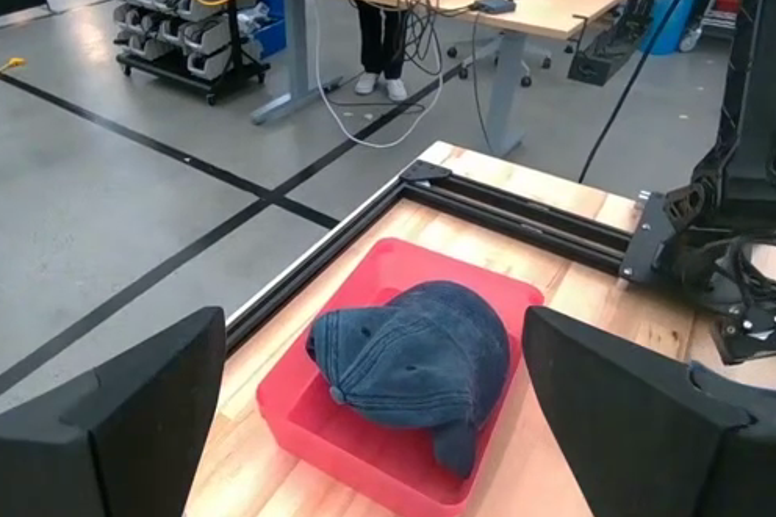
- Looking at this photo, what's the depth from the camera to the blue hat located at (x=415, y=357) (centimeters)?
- 42.6 centimeters
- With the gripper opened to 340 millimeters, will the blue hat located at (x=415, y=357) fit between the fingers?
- yes
